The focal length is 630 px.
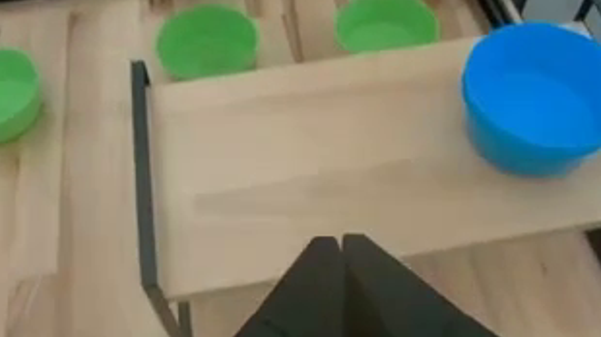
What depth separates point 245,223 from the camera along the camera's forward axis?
0.466 metres

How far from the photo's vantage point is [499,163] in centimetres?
48.9

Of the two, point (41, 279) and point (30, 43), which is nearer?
point (41, 279)

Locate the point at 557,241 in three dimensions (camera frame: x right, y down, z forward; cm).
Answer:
(24.8, 7.0, 61.5)

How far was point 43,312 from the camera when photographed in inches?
22.81

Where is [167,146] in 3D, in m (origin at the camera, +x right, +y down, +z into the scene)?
(-0.108, -0.018, 0.507)

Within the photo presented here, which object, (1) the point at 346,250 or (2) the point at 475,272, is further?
(2) the point at 475,272

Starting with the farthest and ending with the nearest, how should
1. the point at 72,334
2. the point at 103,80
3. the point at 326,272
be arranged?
the point at 103,80
the point at 72,334
the point at 326,272

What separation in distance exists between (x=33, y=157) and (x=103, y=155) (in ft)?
0.254

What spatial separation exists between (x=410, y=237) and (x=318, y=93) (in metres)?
0.152

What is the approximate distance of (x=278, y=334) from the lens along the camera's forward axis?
0.069 m

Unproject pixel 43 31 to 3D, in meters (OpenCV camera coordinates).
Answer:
(-0.326, -0.174, 0.784)

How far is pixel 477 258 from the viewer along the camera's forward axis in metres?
0.607

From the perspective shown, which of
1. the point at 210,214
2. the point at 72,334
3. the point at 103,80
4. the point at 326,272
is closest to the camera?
the point at 326,272

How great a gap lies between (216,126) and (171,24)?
0.853ft

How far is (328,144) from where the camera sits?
511 millimetres

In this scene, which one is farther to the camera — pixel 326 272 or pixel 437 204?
pixel 437 204

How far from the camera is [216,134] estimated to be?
1.686 feet

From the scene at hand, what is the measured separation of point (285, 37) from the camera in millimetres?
768

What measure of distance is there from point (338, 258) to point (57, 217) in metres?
0.599

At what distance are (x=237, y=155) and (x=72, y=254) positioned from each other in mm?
225

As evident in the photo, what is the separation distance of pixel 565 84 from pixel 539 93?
21mm

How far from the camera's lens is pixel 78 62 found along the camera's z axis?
0.753 metres
